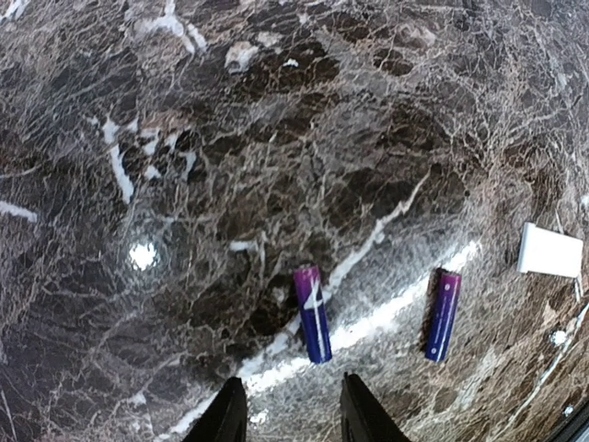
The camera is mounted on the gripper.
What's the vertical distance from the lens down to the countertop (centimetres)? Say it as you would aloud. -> thirteen centimetres
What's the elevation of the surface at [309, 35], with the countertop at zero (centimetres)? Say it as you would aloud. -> zero centimetres
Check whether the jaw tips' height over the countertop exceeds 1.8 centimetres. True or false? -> true
